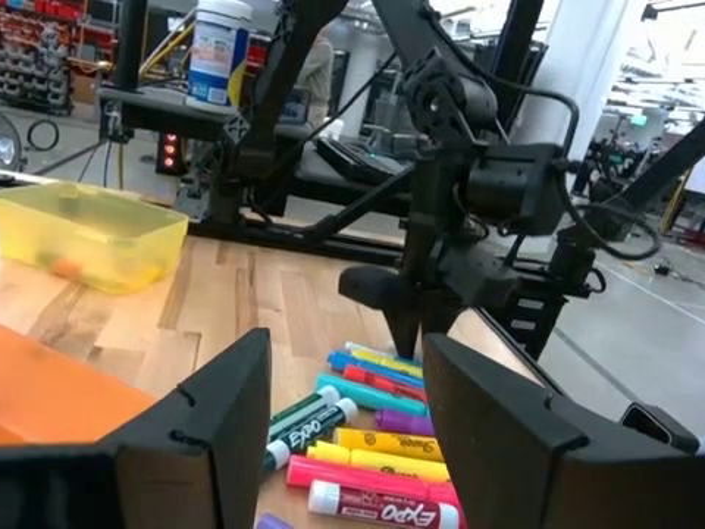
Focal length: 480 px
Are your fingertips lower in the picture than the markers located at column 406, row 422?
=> nope
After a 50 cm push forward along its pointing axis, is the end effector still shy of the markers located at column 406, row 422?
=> nope
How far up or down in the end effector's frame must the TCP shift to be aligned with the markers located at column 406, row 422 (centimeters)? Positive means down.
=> 18.4
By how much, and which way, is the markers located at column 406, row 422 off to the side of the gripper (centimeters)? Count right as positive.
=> 6.5
